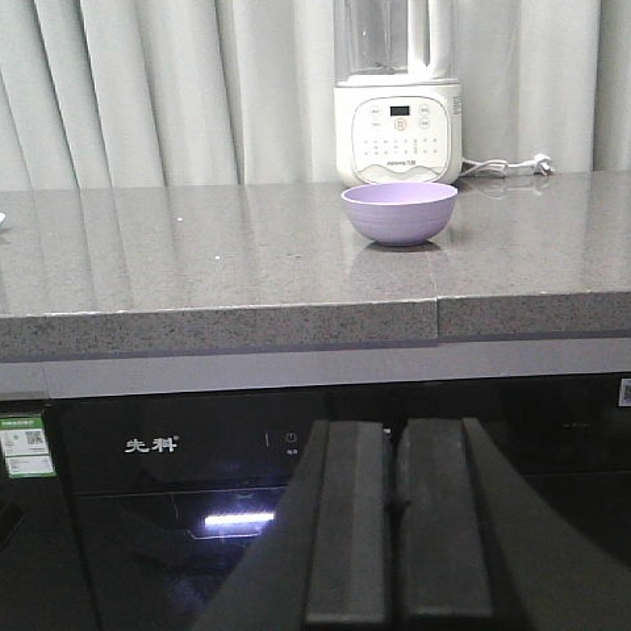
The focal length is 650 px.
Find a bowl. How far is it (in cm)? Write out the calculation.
Pixel: (392, 213)
Endpoints: (346, 214), (451, 214)
Span in the image = 451 - 346 = 105 px
True span ≈ 11.8 cm
Distance from the camera = focal length * true span / span in the image = 650 * 11.8 / 105 = 73.0 cm
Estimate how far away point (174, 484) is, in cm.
65.9
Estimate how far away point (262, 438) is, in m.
0.645
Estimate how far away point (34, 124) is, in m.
1.140
